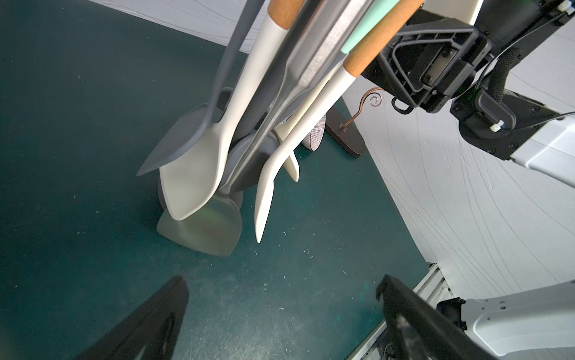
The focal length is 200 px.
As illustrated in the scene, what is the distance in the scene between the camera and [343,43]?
0.10 meters

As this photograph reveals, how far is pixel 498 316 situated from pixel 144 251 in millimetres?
551

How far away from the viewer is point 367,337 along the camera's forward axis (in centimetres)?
39.4

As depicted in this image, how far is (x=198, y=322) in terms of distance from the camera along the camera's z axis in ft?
0.87

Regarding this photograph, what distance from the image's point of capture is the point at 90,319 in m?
0.22

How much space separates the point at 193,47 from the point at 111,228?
406 millimetres

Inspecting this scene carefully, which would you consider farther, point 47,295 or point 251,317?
point 251,317

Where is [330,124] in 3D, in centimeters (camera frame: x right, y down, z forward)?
(14.4, -14.4, 62.6)

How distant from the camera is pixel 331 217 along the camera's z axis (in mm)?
481

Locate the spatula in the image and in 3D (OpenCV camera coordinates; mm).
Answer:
(267, 187), at (-15, 11, 176)

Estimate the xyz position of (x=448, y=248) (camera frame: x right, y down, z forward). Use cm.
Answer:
(49.8, 21.2, 61.0)

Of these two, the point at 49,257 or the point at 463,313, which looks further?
the point at 463,313

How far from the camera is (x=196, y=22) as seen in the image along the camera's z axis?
0.48m

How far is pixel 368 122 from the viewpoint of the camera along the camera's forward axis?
0.76 meters

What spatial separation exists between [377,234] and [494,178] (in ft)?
1.07

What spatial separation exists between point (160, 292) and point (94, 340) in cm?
23.3

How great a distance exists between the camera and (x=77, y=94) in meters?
0.30

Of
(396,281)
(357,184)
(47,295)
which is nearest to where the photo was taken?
(396,281)
